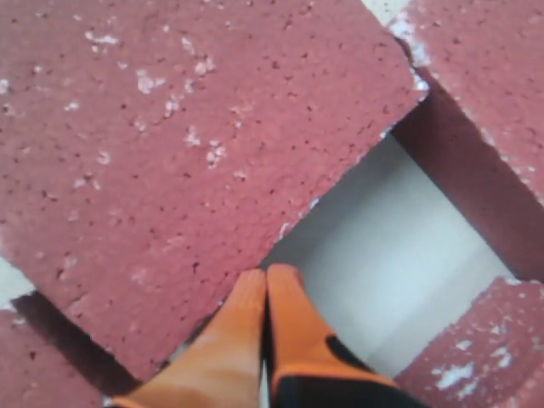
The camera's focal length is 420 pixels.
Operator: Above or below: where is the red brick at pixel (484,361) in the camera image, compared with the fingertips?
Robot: Below.
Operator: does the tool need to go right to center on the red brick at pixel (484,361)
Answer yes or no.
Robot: yes
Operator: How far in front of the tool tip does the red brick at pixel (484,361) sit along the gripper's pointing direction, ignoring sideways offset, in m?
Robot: Approximately 0.012 metres.
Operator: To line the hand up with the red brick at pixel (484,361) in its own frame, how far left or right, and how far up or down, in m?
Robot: Right 0.074 metres, down 0.035 metres.
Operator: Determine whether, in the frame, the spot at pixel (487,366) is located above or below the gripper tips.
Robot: Below.
